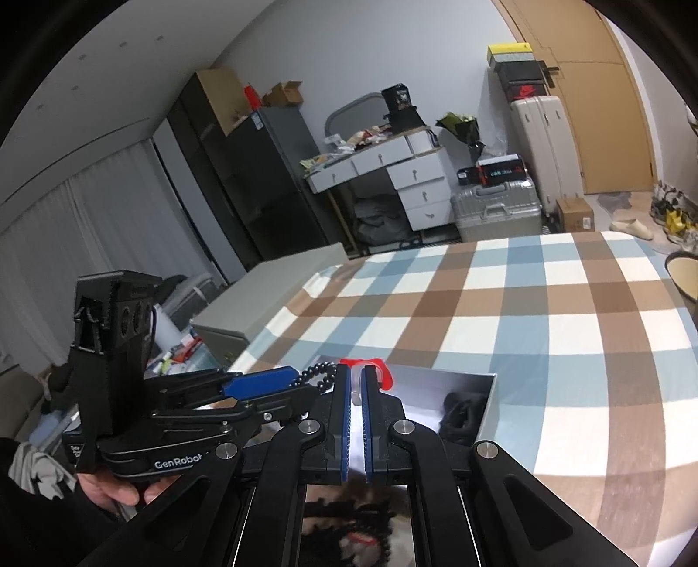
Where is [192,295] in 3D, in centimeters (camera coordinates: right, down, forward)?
(-108.5, -4.9, 153.7)

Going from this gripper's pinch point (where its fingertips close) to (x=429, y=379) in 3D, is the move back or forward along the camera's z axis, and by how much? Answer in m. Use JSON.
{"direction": "forward", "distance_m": 0.081}

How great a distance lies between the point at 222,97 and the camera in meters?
1.727

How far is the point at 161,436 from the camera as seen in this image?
0.103 meters

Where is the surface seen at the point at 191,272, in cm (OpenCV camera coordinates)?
(-214.9, -39.7, 301.7)

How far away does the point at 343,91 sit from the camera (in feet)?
5.420

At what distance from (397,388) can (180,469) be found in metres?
0.198

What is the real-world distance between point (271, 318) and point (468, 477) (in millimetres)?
506

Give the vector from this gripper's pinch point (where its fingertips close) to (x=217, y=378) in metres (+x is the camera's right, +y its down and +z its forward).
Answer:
(-0.108, 0.022, 0.053)

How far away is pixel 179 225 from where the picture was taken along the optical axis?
2836 mm

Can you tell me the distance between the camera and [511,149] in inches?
57.10

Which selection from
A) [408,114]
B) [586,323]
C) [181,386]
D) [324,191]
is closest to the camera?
[181,386]

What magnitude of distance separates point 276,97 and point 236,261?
184.6cm

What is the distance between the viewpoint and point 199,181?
232.5 centimetres

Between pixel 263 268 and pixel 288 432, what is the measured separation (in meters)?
0.850

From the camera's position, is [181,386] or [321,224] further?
[321,224]

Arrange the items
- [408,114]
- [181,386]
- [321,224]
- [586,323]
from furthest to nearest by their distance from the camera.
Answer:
1. [321,224]
2. [408,114]
3. [586,323]
4. [181,386]

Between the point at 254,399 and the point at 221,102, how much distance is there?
108.09 inches

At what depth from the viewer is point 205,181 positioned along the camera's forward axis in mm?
2296

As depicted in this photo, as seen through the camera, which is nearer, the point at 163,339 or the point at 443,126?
the point at 163,339

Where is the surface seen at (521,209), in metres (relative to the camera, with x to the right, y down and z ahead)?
(0.817, -0.464, 1.100)

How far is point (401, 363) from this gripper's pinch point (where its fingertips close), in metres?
0.194

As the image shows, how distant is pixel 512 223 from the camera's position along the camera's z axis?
1.144m

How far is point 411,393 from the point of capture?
0.772ft

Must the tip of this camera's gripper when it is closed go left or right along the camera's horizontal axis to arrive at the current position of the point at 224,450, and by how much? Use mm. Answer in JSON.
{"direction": "left", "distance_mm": 40}

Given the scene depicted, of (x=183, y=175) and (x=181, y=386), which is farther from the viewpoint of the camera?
(x=183, y=175)

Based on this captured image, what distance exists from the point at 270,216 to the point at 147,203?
2012 mm
